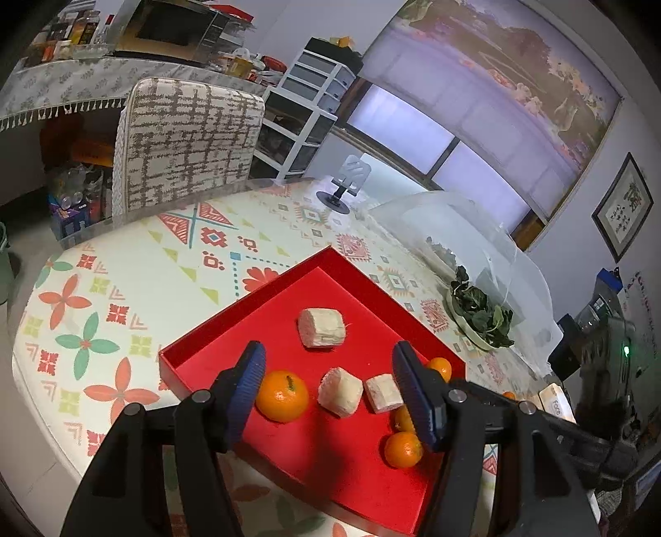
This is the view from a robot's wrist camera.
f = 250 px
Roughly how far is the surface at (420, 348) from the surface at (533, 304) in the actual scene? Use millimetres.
About 493 mm

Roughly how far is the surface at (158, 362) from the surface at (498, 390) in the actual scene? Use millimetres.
About 491 mm

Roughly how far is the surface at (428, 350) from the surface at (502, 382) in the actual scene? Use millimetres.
About 251 mm

